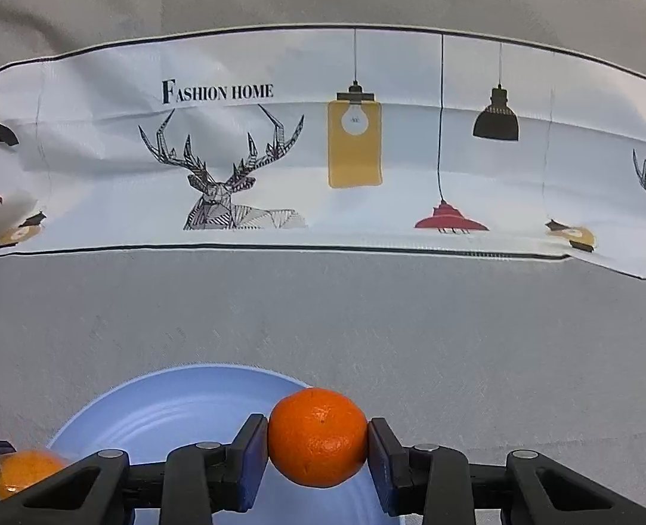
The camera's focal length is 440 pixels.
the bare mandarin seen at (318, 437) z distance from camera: 12.4 cm
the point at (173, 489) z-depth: 7.1 cm
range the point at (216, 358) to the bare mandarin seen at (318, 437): 18.5 cm
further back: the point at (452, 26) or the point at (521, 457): The point at (452, 26)
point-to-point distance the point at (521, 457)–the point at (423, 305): 26.6 cm
